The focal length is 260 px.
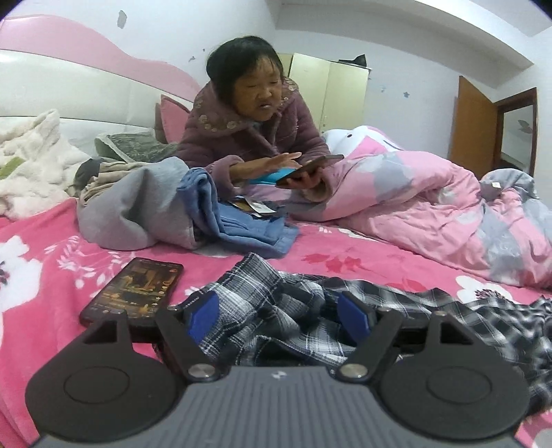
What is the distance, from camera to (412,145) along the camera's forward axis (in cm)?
230.7

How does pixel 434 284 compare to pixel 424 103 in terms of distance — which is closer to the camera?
pixel 434 284

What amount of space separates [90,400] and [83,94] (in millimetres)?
1067

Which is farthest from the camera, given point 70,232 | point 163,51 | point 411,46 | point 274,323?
point 411,46

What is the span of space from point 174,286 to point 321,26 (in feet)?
11.06

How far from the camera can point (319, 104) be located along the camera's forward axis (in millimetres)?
2133

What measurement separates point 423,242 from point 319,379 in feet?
2.37

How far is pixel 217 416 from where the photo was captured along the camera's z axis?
0.04 m

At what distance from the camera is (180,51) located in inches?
46.20

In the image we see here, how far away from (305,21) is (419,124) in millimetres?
1874

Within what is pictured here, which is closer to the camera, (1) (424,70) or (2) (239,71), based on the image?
(2) (239,71)

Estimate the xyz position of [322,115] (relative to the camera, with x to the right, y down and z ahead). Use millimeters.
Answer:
(395, -1089, 2153)

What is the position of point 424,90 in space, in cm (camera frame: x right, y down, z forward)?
(160.3, -159.9, 217.0)

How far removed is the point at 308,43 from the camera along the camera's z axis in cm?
241.6

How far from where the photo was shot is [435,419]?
0.04m

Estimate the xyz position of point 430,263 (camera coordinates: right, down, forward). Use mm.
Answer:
(399, 75, 596)

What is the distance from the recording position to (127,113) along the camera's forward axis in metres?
0.86

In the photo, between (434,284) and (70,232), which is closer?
(70,232)

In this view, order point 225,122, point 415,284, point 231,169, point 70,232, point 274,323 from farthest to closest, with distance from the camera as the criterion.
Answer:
point 225,122 > point 231,169 > point 415,284 > point 70,232 > point 274,323

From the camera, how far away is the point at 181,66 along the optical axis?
121.9 centimetres

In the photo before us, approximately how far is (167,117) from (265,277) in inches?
43.50

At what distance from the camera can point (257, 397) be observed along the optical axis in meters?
0.05

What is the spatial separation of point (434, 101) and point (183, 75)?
2.51 m
